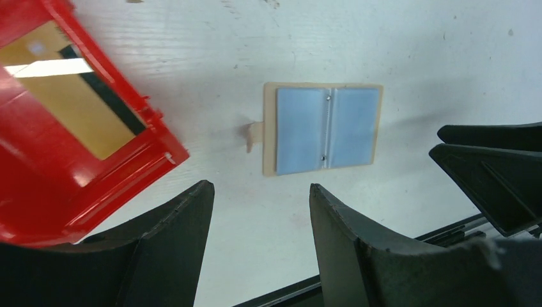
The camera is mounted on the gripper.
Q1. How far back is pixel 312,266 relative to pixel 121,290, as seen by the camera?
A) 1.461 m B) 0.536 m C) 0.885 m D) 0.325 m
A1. D

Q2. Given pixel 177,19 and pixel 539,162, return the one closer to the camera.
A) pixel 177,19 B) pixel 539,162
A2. B

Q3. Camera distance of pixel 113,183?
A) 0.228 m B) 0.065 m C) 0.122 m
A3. A

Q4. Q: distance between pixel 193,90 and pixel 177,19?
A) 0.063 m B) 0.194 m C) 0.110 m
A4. A

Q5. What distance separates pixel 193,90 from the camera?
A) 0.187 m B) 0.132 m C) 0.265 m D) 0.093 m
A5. C

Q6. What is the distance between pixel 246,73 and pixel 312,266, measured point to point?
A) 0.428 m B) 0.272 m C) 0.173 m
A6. B

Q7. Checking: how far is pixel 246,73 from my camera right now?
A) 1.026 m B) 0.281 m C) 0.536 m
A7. B

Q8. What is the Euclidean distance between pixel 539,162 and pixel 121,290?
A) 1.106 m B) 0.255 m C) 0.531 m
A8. B

